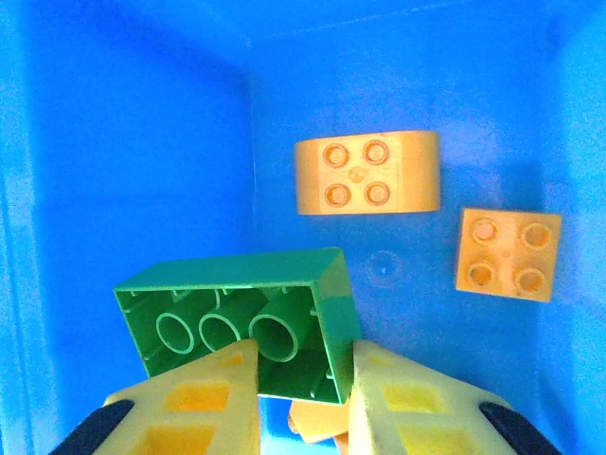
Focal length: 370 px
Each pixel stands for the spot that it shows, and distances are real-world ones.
Prompt: Compute the norm of the vector from pixel (239, 322) to pixel (42, 335). Write numbers in words.
Response: two inches

Prompt: Of pixel (42, 335) and pixel (362, 174), which is a longer way from the camera?
Response: pixel (362, 174)

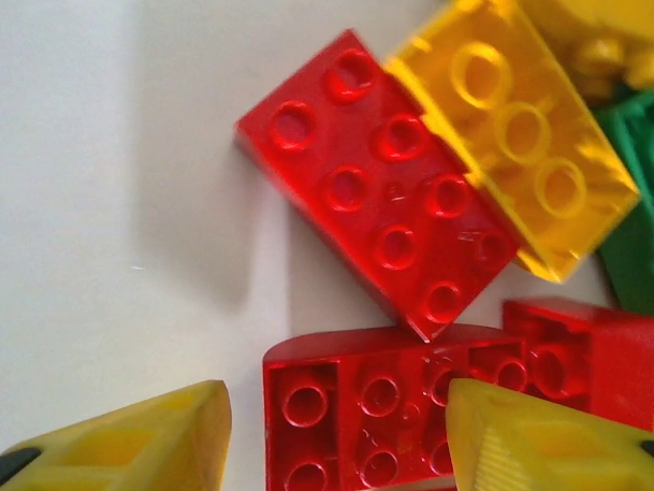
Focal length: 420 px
Prompt: Compute the norm of the vector from pixel (80, 240) to pixel (534, 247). Write numbers in words.
Response: four inches

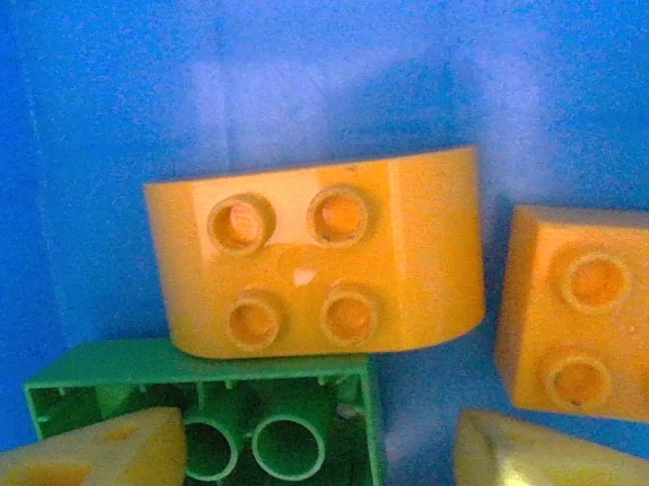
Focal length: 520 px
Prompt: Compute the norm of the vector from pixel (556, 105) to pixel (397, 142). Write numbers in words.
Response: one inch

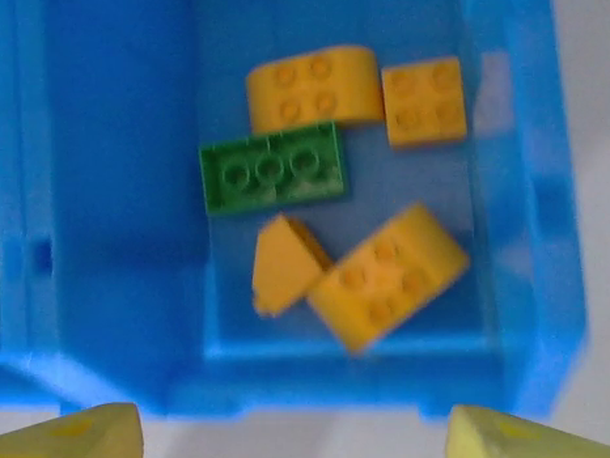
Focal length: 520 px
Prompt: Compute the norm of the vector from pixel (415, 64) to pixel (5, 238). Write numbers in words.
Response: seven inches

